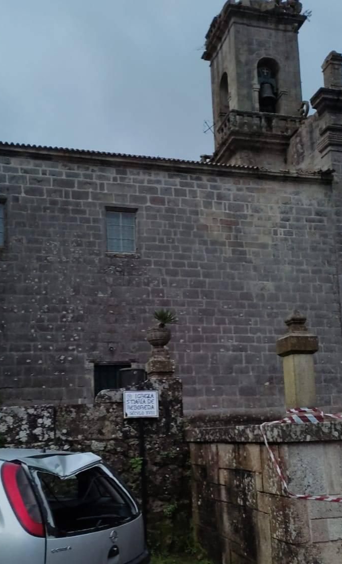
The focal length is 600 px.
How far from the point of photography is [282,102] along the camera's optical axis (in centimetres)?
2077

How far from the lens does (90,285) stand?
43.8ft

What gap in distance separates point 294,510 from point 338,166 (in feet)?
42.6

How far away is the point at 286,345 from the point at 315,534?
3.38m

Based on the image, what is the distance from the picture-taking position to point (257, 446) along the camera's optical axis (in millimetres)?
5319

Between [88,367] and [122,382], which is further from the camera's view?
[88,367]

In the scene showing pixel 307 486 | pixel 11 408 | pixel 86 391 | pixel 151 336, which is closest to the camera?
pixel 307 486

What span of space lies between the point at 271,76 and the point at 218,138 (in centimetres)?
277

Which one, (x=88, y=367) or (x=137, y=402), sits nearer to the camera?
(x=137, y=402)

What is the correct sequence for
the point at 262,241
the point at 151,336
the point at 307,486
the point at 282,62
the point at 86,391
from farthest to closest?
the point at 282,62, the point at 262,241, the point at 86,391, the point at 151,336, the point at 307,486

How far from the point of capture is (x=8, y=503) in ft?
12.0

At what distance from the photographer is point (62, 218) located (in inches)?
531

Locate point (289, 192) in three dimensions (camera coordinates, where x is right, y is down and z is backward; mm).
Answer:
(3039, -2278, -15486)

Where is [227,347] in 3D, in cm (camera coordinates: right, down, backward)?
(133, 156, -1402)

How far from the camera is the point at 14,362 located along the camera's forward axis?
12364mm

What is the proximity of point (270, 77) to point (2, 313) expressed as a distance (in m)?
13.6

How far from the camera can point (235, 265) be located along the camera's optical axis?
14.6 metres

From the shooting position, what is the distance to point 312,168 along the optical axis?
1742cm

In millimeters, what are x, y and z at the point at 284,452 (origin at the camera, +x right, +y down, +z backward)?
(934, 1401, -4823)

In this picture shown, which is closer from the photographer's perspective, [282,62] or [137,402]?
[137,402]

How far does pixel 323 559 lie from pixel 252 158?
53.0ft

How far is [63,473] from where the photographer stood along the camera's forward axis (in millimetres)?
4197

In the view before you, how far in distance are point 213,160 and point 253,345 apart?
370 inches
